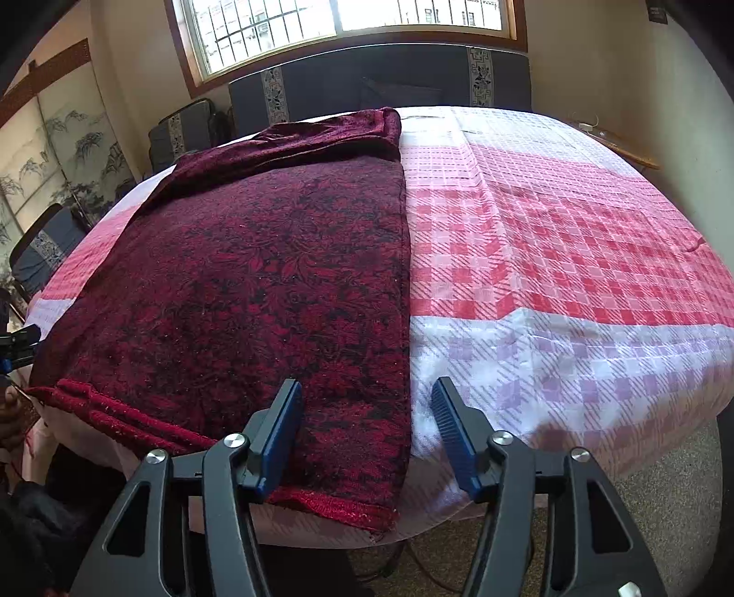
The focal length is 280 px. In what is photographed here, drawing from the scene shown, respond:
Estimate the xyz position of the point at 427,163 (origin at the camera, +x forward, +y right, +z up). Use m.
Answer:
(0.273, 0.067, 0.163)

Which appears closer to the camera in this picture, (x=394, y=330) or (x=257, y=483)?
(x=257, y=483)

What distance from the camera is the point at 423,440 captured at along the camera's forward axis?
3.97 inches

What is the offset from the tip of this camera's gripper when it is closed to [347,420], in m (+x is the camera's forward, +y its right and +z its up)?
(-0.026, -0.008, -0.005)

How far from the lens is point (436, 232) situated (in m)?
0.184

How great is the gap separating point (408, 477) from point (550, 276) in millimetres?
135

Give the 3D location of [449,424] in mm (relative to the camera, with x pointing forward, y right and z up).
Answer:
(86, 28, -37)

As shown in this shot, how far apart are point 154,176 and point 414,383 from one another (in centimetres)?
98.4

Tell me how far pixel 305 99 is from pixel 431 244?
55.44 inches

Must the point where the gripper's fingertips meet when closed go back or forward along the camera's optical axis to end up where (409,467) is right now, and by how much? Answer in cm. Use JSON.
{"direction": "back", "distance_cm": 3.3}

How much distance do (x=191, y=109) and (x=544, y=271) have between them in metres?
1.945

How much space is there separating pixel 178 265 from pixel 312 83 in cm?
137.9

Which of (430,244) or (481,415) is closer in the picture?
(481,415)

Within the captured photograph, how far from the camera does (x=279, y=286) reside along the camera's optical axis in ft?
0.490

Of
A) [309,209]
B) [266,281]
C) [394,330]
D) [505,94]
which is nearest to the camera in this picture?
[394,330]

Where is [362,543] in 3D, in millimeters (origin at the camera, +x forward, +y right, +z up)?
(89, -2, -97)

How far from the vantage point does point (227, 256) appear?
0.174m

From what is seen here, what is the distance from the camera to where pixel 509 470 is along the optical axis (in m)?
0.057

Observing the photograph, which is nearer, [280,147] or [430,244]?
[430,244]

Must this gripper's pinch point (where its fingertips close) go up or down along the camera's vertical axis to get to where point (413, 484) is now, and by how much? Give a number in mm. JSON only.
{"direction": "down", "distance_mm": 30}

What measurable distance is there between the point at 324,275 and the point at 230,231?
0.105 m

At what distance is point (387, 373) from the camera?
0.115 meters

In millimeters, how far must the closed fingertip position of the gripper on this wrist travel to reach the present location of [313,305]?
49

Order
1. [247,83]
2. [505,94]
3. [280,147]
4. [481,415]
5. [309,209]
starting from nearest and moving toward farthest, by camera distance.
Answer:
[481,415] → [309,209] → [280,147] → [505,94] → [247,83]

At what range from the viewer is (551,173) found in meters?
0.252

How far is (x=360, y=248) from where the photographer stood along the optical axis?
16.2 cm

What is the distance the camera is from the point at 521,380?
10.3 centimetres
